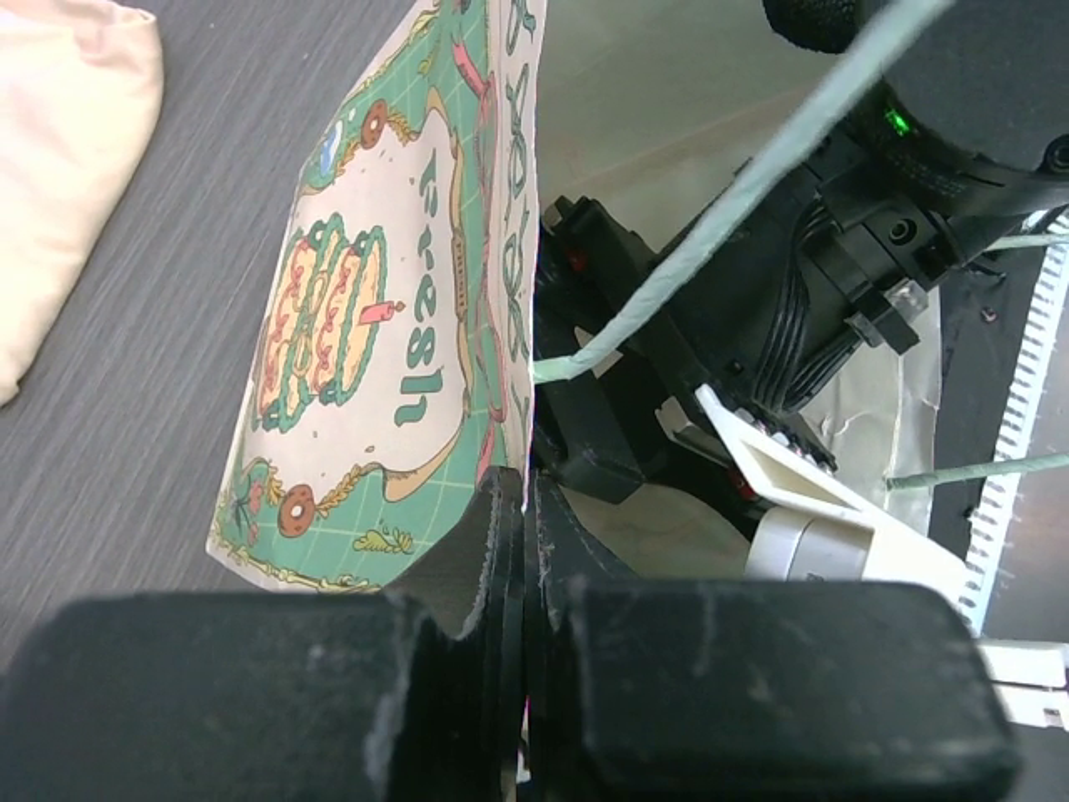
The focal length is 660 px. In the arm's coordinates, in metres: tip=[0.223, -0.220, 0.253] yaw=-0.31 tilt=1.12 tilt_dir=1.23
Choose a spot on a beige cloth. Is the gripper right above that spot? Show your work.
Beige cloth: pixel (79, 59)
Spot straight below the gripper: (492, 533)
Error right in the picture: about -0.254 m
Error up in the picture: about 0.278 m
Picture right, in the arm's axes = (cos(yaw), sin(yaw)) = (cos(-0.31), sin(-0.31)) = (0.952, -0.305)
Picture up, in the arm's axes = (-sin(yaw), cos(yaw)) = (0.305, 0.952)
Move = error right * picture right + error up * picture up = -0.254 * (0.952, -0.305) + 0.278 * (0.305, 0.952) = (-0.157, 0.342) m
New position = tip + move = (0.223, -0.220) + (-0.157, 0.342) = (0.066, 0.122) m
Length of the move = sqrt((-0.157)^2 + 0.342^2) = 0.376 m
Lined up (within 0.02 m)? 0.376 >= 0.02, so no
